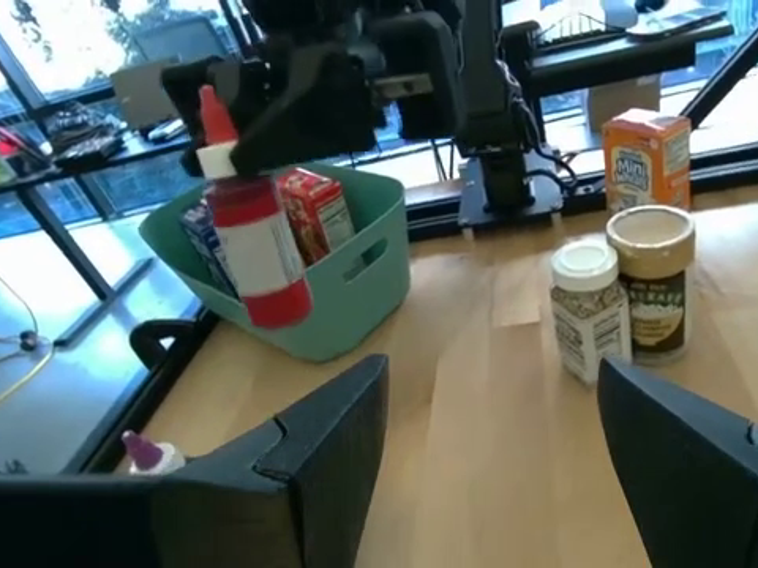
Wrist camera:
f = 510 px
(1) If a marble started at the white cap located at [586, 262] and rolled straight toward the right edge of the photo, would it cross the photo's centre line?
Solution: no
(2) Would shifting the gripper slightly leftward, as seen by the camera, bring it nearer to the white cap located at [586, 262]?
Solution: no
